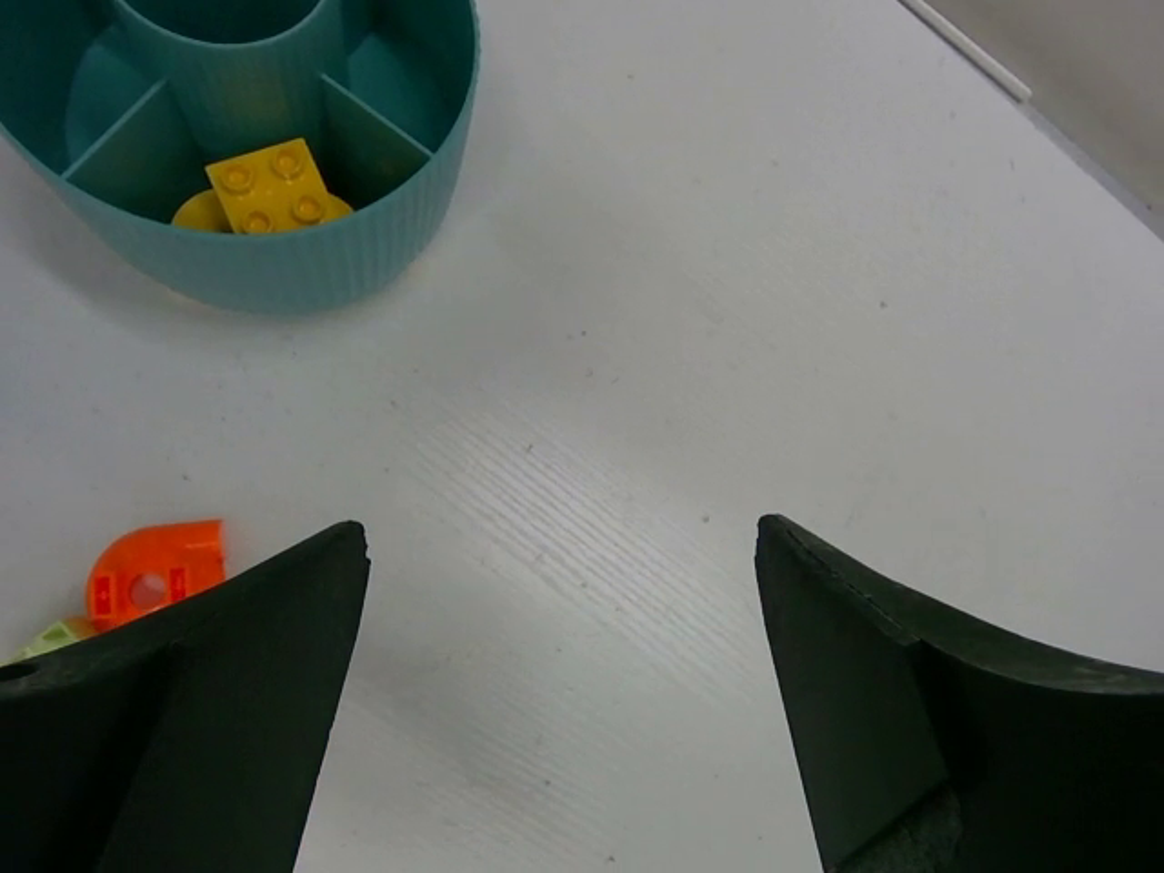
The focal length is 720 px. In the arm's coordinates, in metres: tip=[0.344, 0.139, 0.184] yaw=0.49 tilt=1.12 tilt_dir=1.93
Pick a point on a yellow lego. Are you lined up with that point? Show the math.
Yellow lego: pixel (273, 191)
Spot straight below the gripper: (475, 574)
Error right in the picture ~ -0.075 m
Error up in the picture ~ 0.114 m
Picture right, in the arm's axes = (cos(yaw), sin(yaw)) = (cos(0.49), sin(0.49)) = (0.882, 0.471)
Picture up, in the arm's axes = (-sin(yaw), cos(yaw)) = (-0.471, 0.882)
Move = error right * picture right + error up * picture up = -0.075 * (0.882, 0.471) + 0.114 * (-0.471, 0.882) = (-0.120, 0.065) m
New position = tip + move = (0.344, 0.139) + (-0.120, 0.065) = (0.224, 0.204) m
Distance to move = sqrt((-0.120)**2 + 0.065**2) = 0.136 m
Lined up (within 0.02 m)? 0.136 >= 0.02, so no
